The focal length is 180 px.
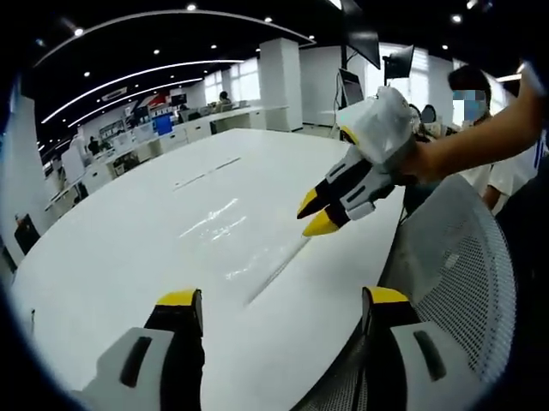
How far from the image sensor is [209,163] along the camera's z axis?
675 mm

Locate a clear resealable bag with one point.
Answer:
[230, 242]

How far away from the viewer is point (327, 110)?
174.89 inches

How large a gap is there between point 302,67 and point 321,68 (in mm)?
612

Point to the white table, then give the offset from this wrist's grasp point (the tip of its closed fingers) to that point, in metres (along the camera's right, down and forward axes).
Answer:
(129,231), offset (-0.387, 0.015, 0.224)

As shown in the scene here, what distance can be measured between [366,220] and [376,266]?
0.12 metres

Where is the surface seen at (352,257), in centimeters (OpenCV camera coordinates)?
(12.0, 8.4, 27.4)

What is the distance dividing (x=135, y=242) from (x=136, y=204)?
21.4cm

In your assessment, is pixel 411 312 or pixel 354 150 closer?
pixel 411 312

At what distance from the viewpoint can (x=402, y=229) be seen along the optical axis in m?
0.29

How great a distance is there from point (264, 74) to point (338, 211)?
5.05 metres

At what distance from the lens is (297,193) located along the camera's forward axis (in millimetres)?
445

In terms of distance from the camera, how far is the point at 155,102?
189.72 inches

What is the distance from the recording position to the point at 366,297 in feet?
0.30

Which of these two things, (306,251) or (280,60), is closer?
(306,251)

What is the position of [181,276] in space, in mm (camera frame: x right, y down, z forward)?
(-162, 116, 254)

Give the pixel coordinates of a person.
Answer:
[480,163]

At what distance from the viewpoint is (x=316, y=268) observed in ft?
0.87

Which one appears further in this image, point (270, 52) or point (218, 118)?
point (270, 52)

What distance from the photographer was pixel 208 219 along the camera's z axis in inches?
14.85
